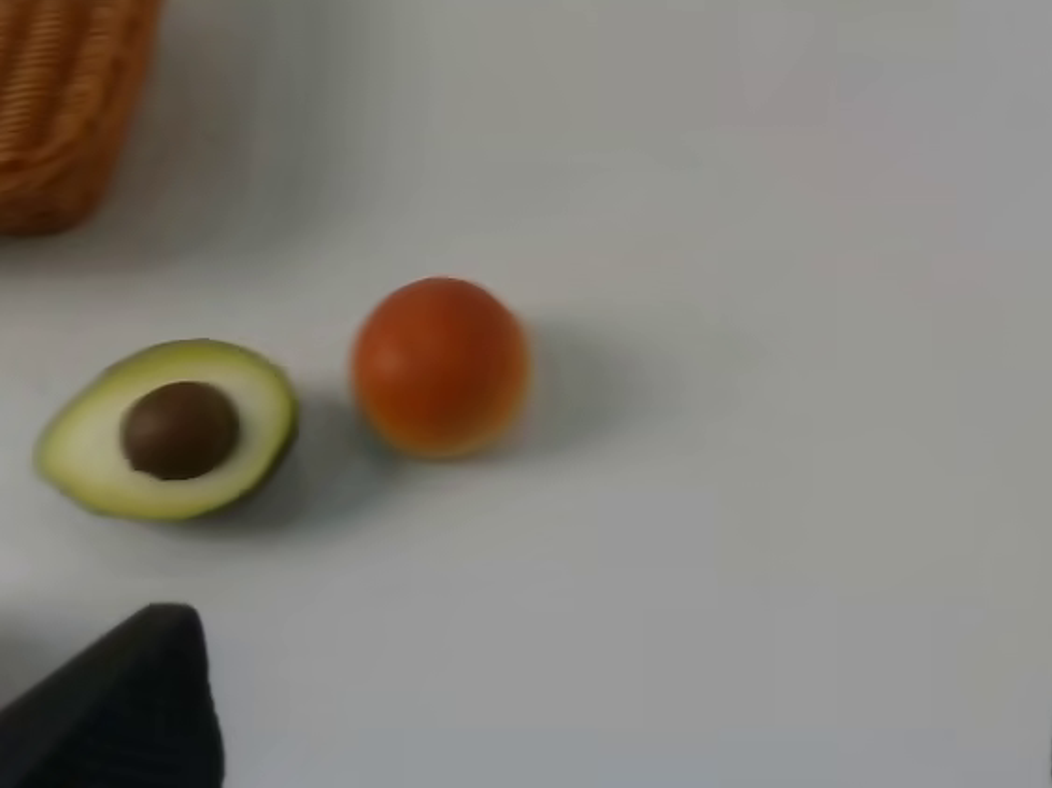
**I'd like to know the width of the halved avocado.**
3.3 inches.

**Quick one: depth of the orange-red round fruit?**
15.3 inches.

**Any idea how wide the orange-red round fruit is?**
2.6 inches.

